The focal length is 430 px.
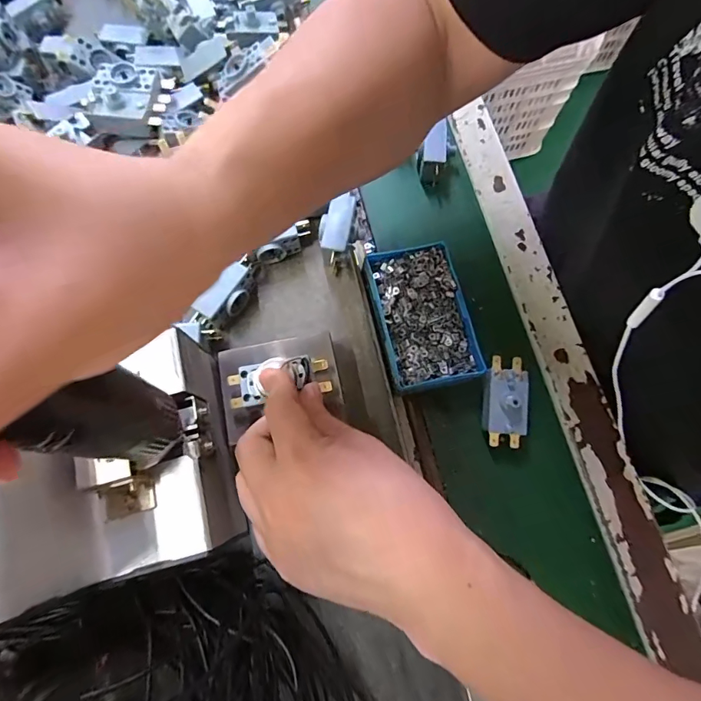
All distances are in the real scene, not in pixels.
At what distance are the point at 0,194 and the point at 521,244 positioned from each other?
0.374 meters

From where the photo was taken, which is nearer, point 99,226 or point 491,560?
point 99,226

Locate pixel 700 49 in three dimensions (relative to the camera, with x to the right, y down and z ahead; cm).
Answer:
(17.2, -14.7, 21.6)

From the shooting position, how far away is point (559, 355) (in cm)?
34.9

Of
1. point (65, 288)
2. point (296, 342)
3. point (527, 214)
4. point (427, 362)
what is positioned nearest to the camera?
point (65, 288)

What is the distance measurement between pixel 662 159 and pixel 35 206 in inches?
11.42

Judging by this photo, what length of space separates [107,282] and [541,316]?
34.2 centimetres

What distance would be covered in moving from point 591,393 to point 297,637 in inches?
10.68

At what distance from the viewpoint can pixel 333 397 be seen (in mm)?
291

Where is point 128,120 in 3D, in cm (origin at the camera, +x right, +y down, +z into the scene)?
(-17.1, -17.7, 32.2)

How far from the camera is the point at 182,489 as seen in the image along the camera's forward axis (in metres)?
0.223

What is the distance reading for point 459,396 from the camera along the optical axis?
351mm

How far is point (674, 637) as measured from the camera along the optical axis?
0.314 metres

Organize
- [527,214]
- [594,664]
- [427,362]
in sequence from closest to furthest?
[594,664] → [427,362] → [527,214]

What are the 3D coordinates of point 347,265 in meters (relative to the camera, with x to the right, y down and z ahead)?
(-0.002, -0.067, 0.340)

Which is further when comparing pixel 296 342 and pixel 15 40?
pixel 15 40

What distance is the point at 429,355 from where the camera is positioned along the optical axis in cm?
34.2

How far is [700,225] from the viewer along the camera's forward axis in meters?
0.251

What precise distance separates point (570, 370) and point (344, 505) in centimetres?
24.2

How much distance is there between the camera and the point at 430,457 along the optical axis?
0.332 meters

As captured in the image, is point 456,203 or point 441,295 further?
point 456,203

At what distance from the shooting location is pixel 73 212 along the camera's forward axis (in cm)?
8.7
